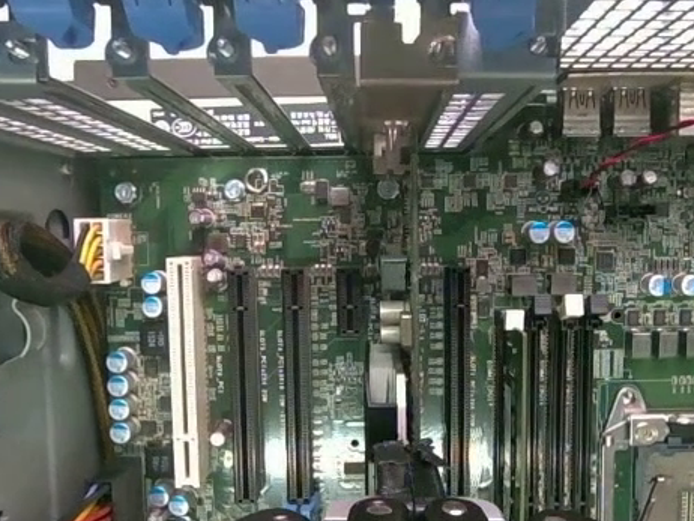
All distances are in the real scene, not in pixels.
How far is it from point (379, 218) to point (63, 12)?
13.7 cm

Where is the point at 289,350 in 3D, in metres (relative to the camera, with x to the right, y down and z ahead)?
(-0.022, 0.035, 0.229)

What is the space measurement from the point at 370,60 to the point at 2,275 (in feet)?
0.40

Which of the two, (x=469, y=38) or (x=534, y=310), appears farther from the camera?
(x=534, y=310)

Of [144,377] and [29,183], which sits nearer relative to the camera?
[29,183]

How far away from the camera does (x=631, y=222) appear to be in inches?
8.70

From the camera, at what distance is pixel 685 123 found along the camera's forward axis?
176mm

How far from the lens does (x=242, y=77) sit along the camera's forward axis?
122mm

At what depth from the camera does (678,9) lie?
0.433 ft

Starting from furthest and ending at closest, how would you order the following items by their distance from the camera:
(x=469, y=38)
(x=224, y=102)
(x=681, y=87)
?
(x=681, y=87)
(x=224, y=102)
(x=469, y=38)

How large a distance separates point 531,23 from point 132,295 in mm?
180

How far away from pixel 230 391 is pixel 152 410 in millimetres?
32

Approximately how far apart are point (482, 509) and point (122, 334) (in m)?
0.17

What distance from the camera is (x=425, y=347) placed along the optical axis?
22.5 cm

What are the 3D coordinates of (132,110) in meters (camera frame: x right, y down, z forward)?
(-0.055, -0.039, 0.156)

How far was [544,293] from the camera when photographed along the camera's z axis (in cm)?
22.2

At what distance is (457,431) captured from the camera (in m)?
0.23

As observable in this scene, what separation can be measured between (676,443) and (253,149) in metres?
0.20

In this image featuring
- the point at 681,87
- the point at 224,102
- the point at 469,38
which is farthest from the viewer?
the point at 681,87

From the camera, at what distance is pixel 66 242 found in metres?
0.22

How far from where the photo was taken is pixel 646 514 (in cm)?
22.1

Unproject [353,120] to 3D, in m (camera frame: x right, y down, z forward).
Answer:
(0.002, -0.040, 0.170)

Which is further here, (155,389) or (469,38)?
(155,389)
